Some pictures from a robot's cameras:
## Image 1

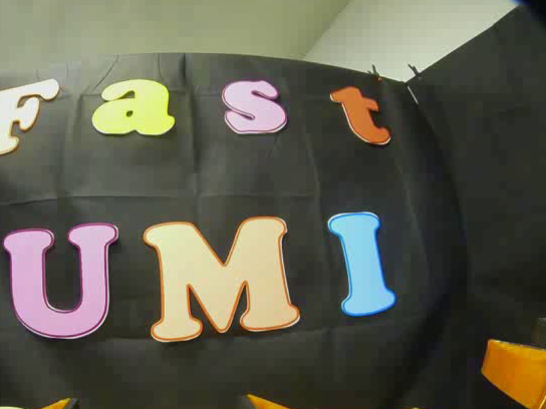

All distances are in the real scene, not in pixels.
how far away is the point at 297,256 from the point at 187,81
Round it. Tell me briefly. Around 0.65 m.
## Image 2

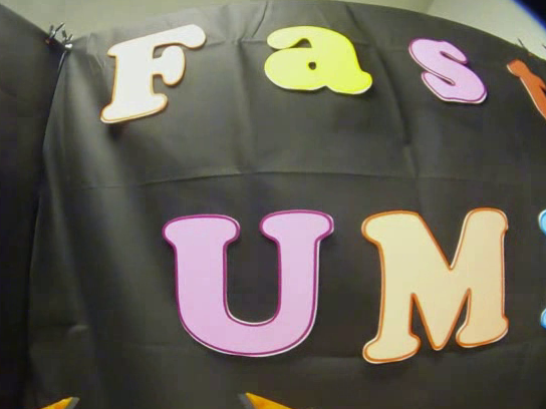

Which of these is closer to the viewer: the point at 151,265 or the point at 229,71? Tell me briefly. Going with the point at 151,265.
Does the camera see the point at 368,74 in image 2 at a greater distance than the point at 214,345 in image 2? yes
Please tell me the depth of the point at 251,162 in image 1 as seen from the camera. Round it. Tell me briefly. Somewhere near 0.81 m.
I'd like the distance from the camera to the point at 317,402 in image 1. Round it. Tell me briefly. Depth: 0.60 m.
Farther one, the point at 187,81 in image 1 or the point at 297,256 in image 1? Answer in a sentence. The point at 187,81 in image 1 sits farther back.
